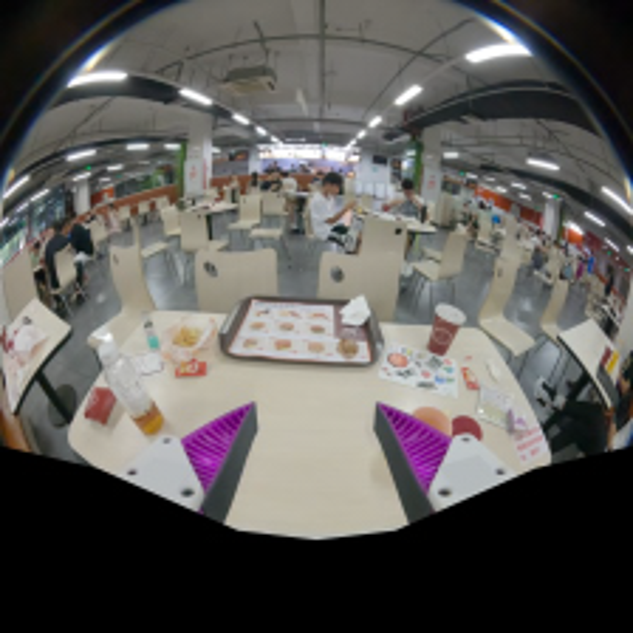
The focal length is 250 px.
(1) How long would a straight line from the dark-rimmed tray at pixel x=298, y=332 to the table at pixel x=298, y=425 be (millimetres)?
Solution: about 293 millimetres
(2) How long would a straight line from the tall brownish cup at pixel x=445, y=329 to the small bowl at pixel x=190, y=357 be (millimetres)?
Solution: about 657 millimetres
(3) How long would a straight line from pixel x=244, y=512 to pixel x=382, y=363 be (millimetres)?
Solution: about 475 millimetres
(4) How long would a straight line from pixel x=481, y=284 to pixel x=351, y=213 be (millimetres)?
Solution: about 2480 millimetres
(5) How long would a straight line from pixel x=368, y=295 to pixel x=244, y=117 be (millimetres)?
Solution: about 6427 millimetres
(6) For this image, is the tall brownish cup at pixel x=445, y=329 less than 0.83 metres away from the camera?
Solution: yes
